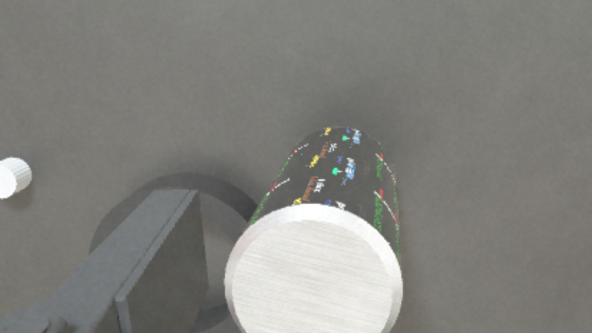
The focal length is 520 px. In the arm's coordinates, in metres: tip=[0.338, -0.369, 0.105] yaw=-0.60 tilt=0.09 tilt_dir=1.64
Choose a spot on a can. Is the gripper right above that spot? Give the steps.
Can: at (321, 254)
Spot straight below the gripper: (393, 84)
Offset right in the image: about -0.028 m
Offset up in the image: about -0.041 m
Image right, in the arm's axes = (cos(yaw), sin(yaw)) = (cos(-0.60), sin(-0.60)) = (0.825, -0.565)
Image up, in the arm's axes = (-sin(yaw), cos(yaw)) = (0.565, 0.825)
Move = offset right * image right + offset up * image up = -0.028 * (0.825, -0.565) + (-0.041) * (0.565, 0.825) = (-0.046, -0.018) m
New position = tip + move = (0.338, -0.369) + (-0.046, -0.018) = (0.292, -0.387) m
Distance to move = sqrt((-0.046)^2 + (-0.018)^2) = 0.049 m
Lined up (within 0.02 m)? 0.049 >= 0.02, so no
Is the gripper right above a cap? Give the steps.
Cap: at (13, 177)
Spot straight below the gripper: (393, 84)
Offset right in the image: about -0.219 m
Offset up in the image: about -0.050 m
Image right, in the arm's axes = (cos(yaw), sin(yaw)) = (cos(-0.60), sin(-0.60)) = (0.825, -0.565)
Image up, in the arm's axes = (-sin(yaw), cos(yaw)) = (0.565, 0.825)
Move = offset right * image right + offset up * image up = -0.219 * (0.825, -0.565) + (-0.050) * (0.565, 0.825) = (-0.209, 0.082) m
New position = tip + move = (0.338, -0.369) + (-0.209, 0.082) = (0.129, -0.287) m
Distance to move = sqrt((-0.209)^2 + 0.082^2) = 0.225 m
Lined up (within 0.02 m)? 0.225 >= 0.02, so no
